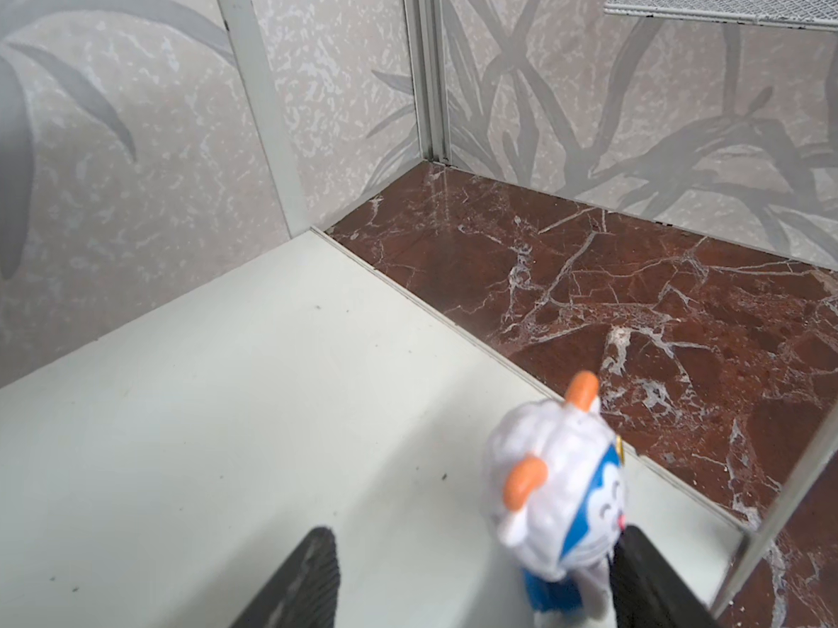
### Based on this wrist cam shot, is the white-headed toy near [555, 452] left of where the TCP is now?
no

